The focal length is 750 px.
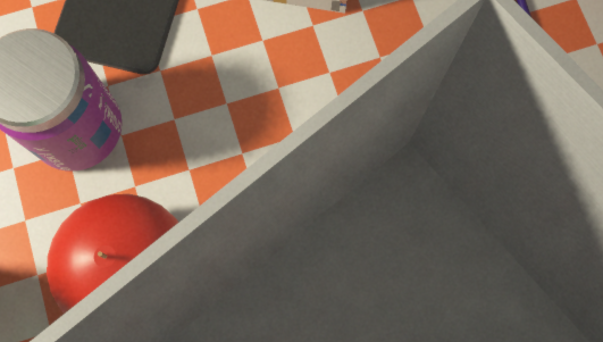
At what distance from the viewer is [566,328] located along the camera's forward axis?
0.474 metres

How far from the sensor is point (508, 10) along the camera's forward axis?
0.950 ft

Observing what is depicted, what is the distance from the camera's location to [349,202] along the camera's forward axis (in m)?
0.492

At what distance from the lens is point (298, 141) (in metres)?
0.277

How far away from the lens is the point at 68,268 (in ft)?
1.352

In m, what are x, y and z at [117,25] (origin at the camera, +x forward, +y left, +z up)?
(0.515, 0.128, 0.101)

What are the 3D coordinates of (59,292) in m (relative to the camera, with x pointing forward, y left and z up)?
(0.418, 0.134, -0.067)

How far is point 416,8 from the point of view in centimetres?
52.8

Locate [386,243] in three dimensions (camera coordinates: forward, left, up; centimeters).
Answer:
(48.6, -5.5, -4.7)

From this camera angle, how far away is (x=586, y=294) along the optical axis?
0.423 metres

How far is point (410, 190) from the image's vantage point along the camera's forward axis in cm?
49.5

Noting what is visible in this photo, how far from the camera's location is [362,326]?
474 mm
